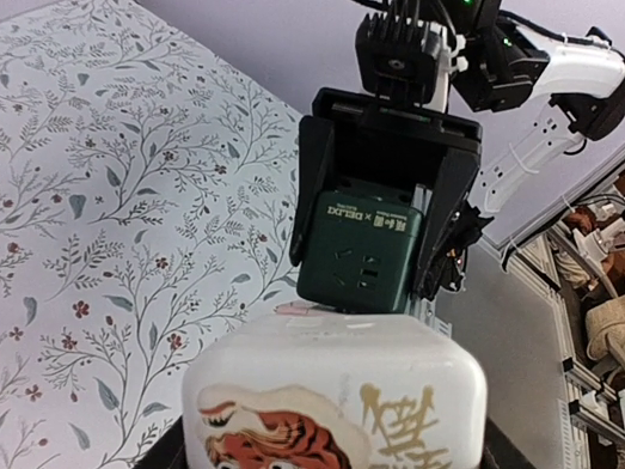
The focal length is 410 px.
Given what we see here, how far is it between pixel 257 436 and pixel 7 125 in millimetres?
507

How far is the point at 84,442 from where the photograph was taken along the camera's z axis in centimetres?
27.3

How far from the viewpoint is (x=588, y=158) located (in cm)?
69.1

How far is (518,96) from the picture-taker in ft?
0.937

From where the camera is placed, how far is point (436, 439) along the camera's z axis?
2.40 inches

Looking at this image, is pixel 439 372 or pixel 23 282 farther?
pixel 23 282

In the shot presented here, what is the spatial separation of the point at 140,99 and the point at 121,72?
0.068m

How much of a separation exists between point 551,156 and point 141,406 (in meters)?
0.557

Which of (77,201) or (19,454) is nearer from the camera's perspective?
(19,454)

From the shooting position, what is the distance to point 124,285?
379 millimetres

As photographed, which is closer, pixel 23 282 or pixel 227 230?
pixel 23 282

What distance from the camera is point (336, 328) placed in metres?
0.086

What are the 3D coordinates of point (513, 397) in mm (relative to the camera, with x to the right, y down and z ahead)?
(339, 284, 603)

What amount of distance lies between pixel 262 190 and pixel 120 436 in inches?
14.68

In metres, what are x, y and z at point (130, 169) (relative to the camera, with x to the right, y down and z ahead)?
(-0.222, -0.077, 0.460)

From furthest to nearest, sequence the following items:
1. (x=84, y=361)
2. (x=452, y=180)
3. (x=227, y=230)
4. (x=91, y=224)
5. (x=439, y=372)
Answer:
(x=227, y=230), (x=91, y=224), (x=84, y=361), (x=452, y=180), (x=439, y=372)

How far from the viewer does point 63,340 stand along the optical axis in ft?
1.023

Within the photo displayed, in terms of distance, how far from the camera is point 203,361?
67 millimetres

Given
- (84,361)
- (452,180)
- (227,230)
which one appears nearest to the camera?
(452,180)

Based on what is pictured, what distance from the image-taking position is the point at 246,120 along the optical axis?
0.645m

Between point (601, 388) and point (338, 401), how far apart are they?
104.4cm

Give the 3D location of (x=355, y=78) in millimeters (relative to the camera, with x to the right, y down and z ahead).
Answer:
(82, -301, 746)

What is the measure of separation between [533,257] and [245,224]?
83.8 cm
